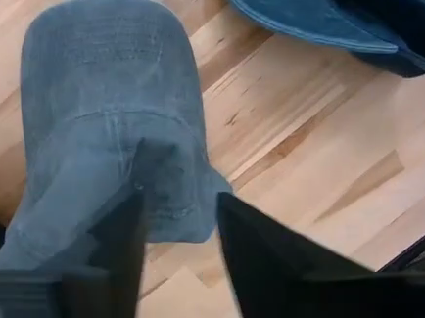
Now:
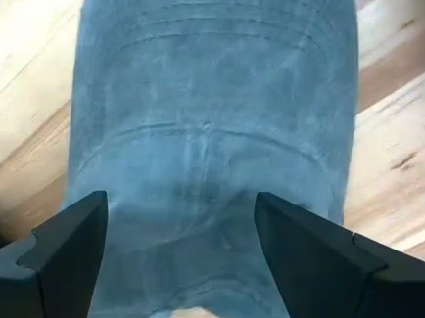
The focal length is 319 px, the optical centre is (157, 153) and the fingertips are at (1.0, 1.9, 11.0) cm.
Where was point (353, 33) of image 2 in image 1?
[187, 49]
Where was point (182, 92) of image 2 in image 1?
[98, 93]
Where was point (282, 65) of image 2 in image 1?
[150, 71]
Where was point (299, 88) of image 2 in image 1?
[162, 82]
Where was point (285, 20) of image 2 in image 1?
[147, 47]
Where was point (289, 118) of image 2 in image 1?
[160, 100]
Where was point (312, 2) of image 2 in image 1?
[159, 36]
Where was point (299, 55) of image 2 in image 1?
[158, 64]
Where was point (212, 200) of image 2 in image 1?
[129, 149]
